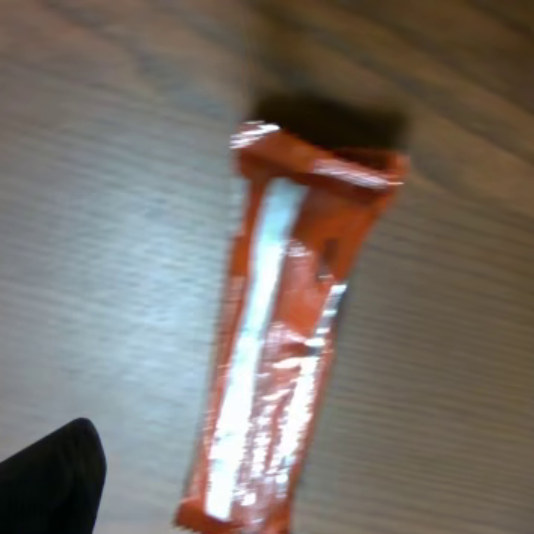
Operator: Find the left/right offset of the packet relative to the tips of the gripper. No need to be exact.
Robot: Left by 5 mm
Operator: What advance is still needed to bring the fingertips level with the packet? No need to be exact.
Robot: About 69 mm
